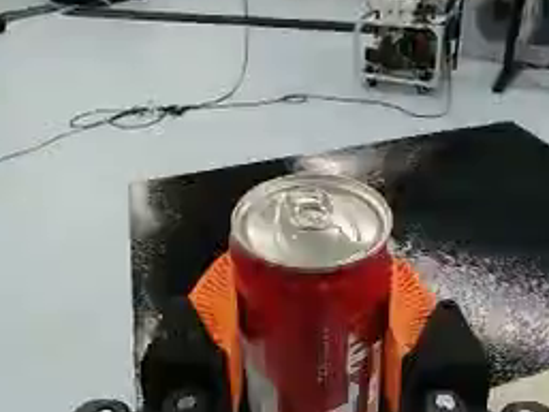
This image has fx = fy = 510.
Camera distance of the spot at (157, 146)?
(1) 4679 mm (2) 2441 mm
2
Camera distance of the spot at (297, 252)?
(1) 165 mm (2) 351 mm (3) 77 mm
1
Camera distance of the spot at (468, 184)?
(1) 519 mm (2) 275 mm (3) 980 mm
1
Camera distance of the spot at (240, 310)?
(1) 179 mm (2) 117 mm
1
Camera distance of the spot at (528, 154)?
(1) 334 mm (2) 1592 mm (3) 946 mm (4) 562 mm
4
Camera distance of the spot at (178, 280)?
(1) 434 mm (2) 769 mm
1
